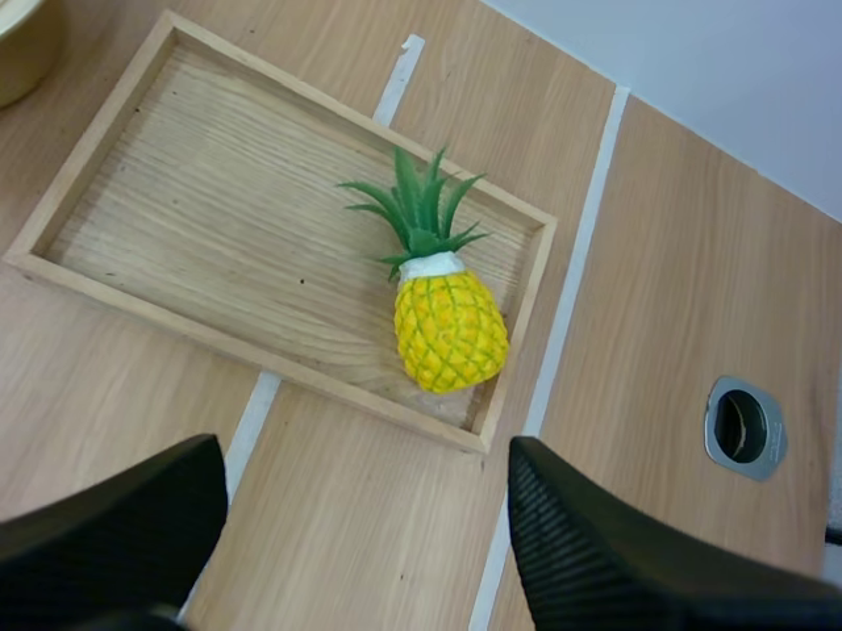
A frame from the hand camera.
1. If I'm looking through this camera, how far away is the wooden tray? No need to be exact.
28 centimeters
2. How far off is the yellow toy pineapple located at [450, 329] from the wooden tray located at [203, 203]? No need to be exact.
15 centimeters
